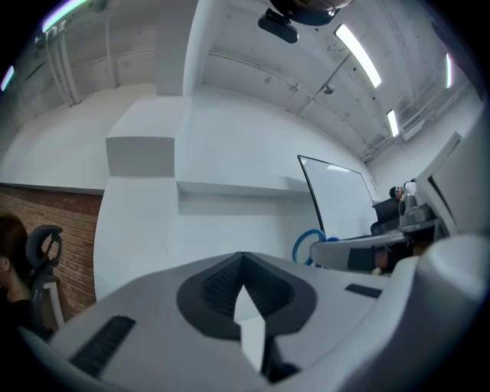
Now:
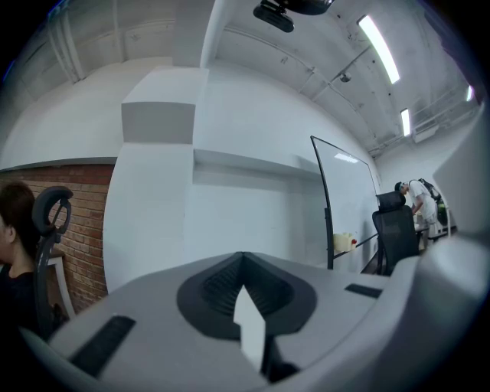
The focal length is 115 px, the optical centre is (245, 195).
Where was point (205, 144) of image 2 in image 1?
[189, 175]
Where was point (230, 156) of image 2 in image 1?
[214, 185]
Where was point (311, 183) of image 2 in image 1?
[301, 202]
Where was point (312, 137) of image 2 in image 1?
[299, 156]
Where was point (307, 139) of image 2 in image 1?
[294, 159]
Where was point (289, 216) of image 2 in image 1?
[282, 239]
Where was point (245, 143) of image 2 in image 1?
[229, 170]
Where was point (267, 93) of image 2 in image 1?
[252, 114]
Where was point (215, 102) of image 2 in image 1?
[199, 129]
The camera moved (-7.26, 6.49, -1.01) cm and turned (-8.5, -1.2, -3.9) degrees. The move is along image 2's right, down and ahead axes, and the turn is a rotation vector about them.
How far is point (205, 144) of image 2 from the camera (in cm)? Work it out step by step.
In image 1: (189, 175)
Lens distortion: too large to triangulate
Depth by eye: about 60.7 cm
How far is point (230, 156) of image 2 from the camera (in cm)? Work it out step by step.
In image 1: (214, 185)
Lens distortion: small
With the camera's turn undone = (214, 185) rotated by (8.5, 1.2, 3.9) degrees = (217, 165)
Disparity in x = 217 - 230 = -13 px
Pixels from centre = 217 - 245 = -28 px
Depth = (focal length * move right - pixels from centre * move ahead) / disparity = (115 * (-7.26) - (-28) * (-1.01)) / (-13) = (-834.9 - 28.28) / (-13) = -863.18 / (-13) = 66.4 cm
